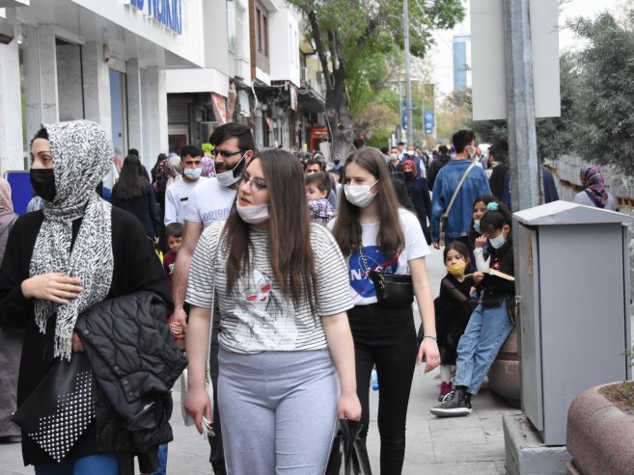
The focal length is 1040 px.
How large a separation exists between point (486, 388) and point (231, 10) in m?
24.2

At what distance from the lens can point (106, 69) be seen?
1856cm

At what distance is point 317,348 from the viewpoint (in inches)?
149

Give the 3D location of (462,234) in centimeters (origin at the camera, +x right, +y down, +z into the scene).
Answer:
(143, -3, 1025)

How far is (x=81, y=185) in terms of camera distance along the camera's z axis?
388cm

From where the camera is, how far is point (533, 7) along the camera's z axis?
598 cm

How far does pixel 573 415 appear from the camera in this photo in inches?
193

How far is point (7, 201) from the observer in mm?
6951

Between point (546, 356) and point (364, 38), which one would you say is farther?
point (364, 38)

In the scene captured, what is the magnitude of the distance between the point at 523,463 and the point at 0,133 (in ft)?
31.3

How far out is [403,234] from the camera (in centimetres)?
522

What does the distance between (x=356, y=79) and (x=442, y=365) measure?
159 feet

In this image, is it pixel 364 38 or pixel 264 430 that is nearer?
pixel 264 430

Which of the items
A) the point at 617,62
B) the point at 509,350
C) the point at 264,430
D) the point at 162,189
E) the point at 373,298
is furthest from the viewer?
the point at 162,189

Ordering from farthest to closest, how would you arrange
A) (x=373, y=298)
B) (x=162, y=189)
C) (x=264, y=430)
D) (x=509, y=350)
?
(x=162, y=189)
(x=509, y=350)
(x=373, y=298)
(x=264, y=430)

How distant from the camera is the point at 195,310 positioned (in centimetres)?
398

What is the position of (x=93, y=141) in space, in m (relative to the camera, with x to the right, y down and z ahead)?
(-0.84, -0.36, 3.88)

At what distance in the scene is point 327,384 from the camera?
3798 millimetres

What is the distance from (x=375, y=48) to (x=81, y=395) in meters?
44.8

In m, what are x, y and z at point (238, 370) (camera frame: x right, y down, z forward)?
(-0.29, 0.49, 3.80)

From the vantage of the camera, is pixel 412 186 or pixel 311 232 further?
pixel 412 186

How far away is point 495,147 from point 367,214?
1359cm

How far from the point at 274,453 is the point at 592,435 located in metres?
1.53
